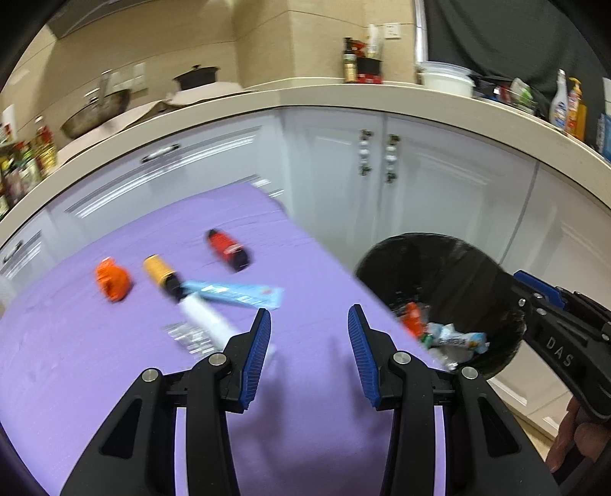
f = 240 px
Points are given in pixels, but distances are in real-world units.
Question: How far is the point at (291, 74) away from the point at (189, 353)?
Answer: 93.9 centimetres

Question: How far is the point at (442, 172) away from the point at (272, 385)?
Answer: 47.8 centimetres

Question: How far is the point at (252, 358) away from the point at (121, 361)?
Answer: 17.2 centimetres

